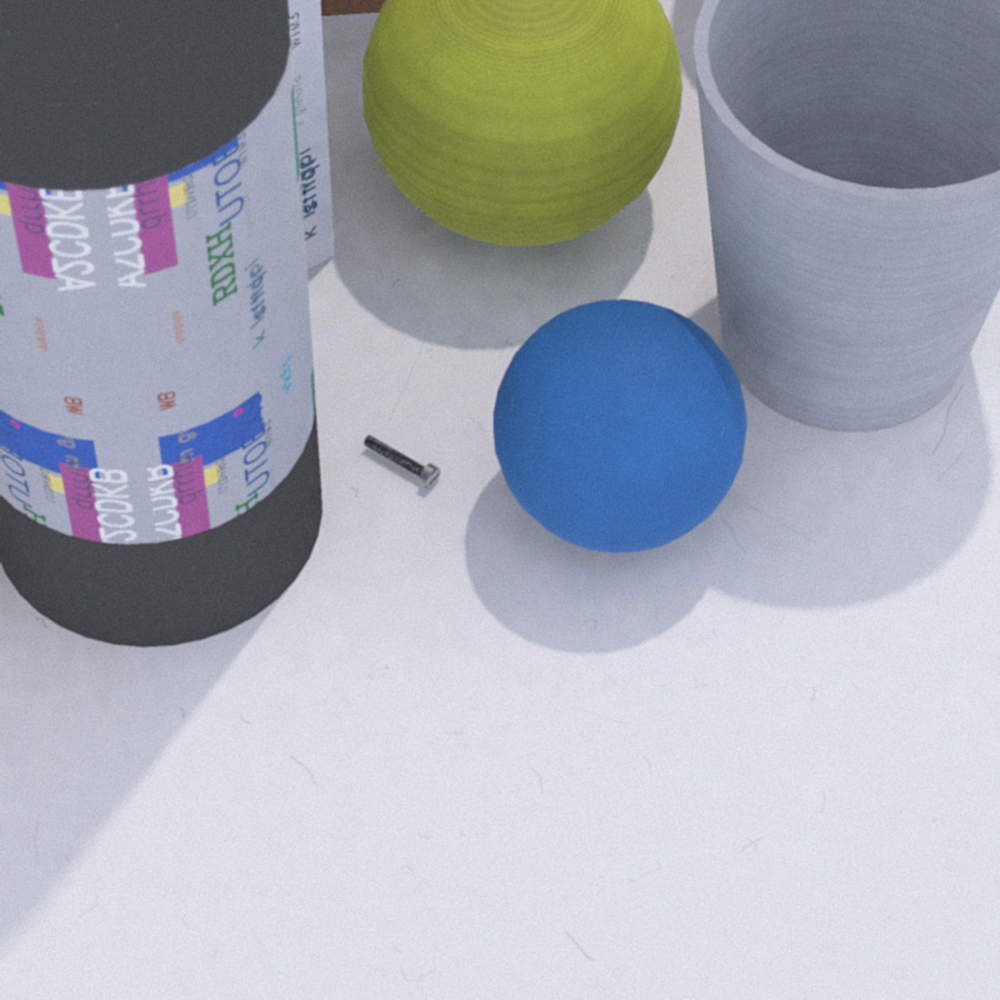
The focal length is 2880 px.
Query: Kindly provide the distance between point 273,353 and the ball at 619,425. Tell me briefly.
Result: 7.9 centimeters or so.
Query: Kindly provide the distance between point 512,93 and the bolt at 405,462. Tell me briefly.
Result: 8.8 centimeters or so.
Query: Kindly provide the distance between point 108,431 and point 384,675. Tell me briefly.
Result: 9.6 centimeters or so.
Query: Kindly provide the distance between point 779,308 and point 615,497. Tell me briefly.
Result: 6.2 centimeters or so.
Query: Report the depth value at the bolt at 405,462. Tell me briefly.
Result: Close to 66.7 centimeters.
Query: What's the distance to the ball at 619,425 from the camera position? Tell me briefly.
Result: Its depth is about 61.5 centimeters.
Query: How far does the camera sit from point 273,353? Tell me briefly.
Result: I'd estimate 58.5 centimeters.
Query: Estimate the camera's range to point 615,497. Tell me briefly.
Result: About 62.0 centimeters.
